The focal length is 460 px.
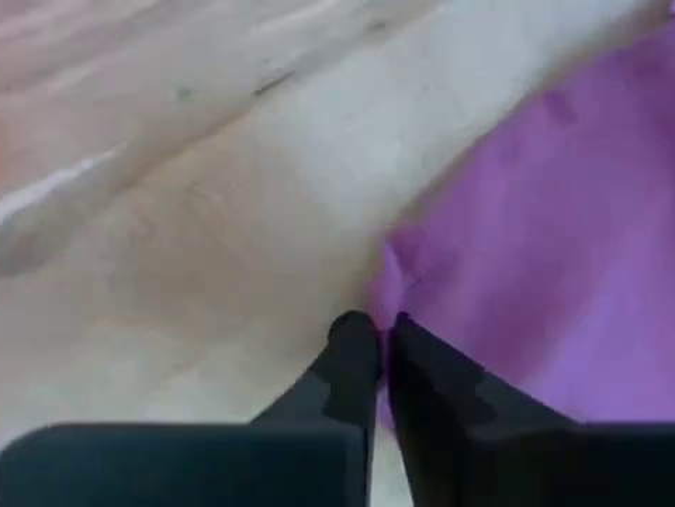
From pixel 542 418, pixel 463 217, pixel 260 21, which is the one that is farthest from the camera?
pixel 463 217

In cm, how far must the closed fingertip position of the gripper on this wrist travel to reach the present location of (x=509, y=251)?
3.6

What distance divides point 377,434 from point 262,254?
0.052m

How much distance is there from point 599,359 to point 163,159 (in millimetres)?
118

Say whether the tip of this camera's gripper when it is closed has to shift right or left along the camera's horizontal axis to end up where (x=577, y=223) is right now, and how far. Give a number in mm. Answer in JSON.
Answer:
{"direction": "right", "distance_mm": 49}

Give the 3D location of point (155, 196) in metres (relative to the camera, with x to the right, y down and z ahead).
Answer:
(-0.033, -0.010, 0.083)

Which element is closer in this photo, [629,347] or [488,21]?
[488,21]

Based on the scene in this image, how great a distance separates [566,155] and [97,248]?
106 millimetres

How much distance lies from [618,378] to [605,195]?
0.051 m

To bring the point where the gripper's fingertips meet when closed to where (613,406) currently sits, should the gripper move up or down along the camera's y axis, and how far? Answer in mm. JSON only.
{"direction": "down", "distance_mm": 23}

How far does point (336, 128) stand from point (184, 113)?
28 millimetres

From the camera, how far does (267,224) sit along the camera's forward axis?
0.296 feet

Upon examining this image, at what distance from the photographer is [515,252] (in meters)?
0.110

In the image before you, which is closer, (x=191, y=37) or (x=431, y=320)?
(x=191, y=37)

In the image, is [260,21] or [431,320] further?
[431,320]

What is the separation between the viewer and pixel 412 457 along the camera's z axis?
0.264 feet

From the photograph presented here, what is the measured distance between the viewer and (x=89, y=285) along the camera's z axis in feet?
0.275

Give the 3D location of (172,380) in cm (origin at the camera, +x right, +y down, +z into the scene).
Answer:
(-3.3, 2.6, 9.2)

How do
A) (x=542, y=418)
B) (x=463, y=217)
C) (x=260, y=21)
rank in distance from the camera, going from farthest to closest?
(x=463, y=217), (x=260, y=21), (x=542, y=418)

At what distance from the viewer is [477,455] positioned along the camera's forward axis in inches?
2.13

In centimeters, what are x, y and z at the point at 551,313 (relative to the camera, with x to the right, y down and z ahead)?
(5.4, 1.5, 11.4)

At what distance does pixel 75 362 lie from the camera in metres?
0.086

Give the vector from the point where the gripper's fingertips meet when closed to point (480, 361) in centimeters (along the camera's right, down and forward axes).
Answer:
(2.3, 0.7, 0.2)

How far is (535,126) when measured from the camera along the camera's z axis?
10.6 centimetres

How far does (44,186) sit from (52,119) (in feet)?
0.038

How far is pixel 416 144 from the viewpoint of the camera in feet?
0.312

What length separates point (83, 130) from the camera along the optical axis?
3.07 inches
